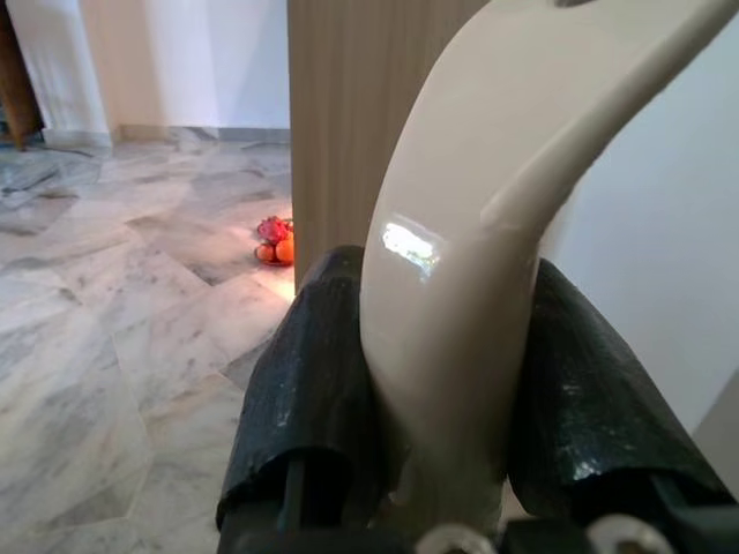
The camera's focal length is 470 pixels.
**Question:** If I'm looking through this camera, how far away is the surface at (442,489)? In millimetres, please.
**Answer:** 63 millimetres

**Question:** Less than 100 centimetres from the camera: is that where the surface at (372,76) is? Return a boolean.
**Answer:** True

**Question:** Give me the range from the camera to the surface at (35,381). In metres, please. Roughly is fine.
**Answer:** 1.10 metres

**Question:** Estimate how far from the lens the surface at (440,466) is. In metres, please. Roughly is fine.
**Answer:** 0.06 metres

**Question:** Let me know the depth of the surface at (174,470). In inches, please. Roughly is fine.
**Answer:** 36 inches

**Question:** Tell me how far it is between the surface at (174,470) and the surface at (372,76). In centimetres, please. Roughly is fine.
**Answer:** 82 centimetres

